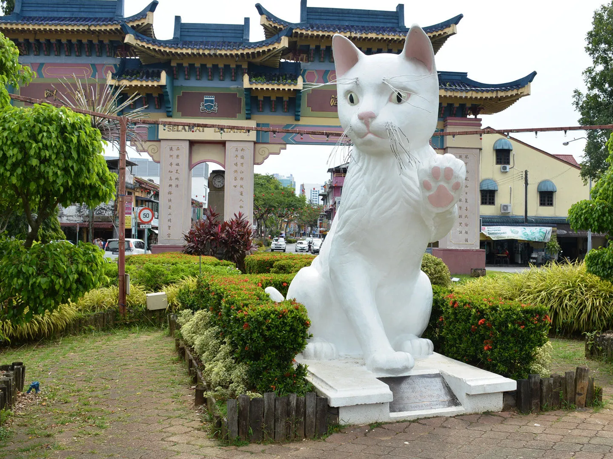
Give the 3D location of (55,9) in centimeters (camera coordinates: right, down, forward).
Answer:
(-798, -703, 1743)

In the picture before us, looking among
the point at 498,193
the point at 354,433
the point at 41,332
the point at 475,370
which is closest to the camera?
the point at 354,433

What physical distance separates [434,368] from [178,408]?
6.77ft

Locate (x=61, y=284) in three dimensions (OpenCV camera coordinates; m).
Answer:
(-1.63, 0.37, 3.64)

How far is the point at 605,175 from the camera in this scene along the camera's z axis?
575 cm

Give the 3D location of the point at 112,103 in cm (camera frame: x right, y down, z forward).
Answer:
(-488, -317, 1370)

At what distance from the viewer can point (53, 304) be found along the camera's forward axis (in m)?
3.72

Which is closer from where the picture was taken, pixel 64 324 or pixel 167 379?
pixel 167 379

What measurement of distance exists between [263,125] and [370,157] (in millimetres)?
12645

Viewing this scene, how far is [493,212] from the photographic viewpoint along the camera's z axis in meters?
26.9

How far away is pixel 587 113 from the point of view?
16.6m

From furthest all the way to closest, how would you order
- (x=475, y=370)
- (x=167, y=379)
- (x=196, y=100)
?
(x=196, y=100) → (x=167, y=379) → (x=475, y=370)

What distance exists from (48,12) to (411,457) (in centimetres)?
1870

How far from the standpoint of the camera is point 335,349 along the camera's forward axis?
14.5 feet

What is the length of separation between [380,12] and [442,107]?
13.2 ft

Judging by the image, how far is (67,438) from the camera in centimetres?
360

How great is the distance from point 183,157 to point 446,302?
1253cm

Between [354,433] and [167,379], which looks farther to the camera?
[167,379]

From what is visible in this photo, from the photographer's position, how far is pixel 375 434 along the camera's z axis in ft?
11.3

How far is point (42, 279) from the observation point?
3586mm

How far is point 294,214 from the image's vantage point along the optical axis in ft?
179

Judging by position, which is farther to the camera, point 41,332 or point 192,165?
point 192,165

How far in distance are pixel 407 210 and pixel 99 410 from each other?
9.40 feet
